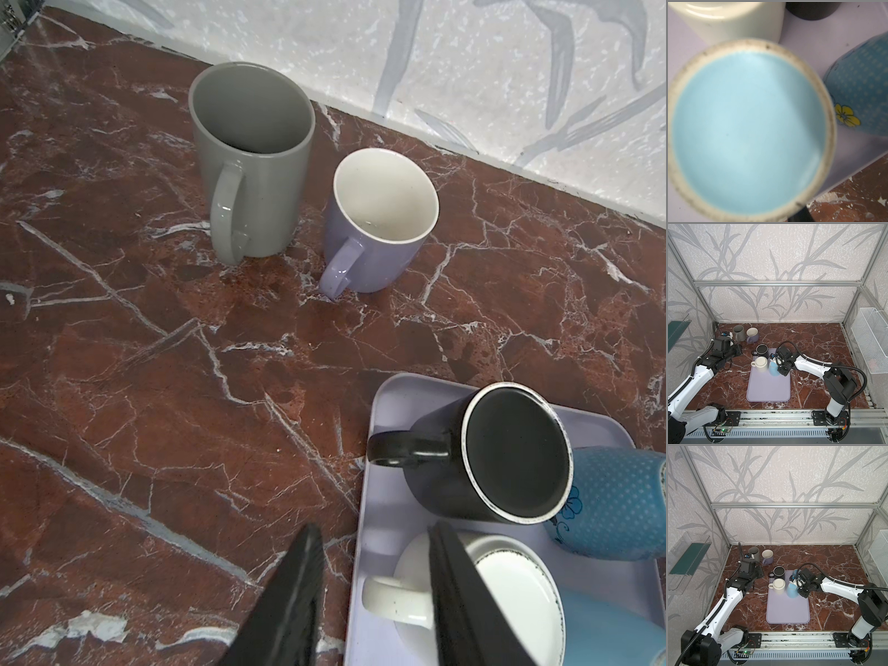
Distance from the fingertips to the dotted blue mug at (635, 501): 24.2 centimetres.
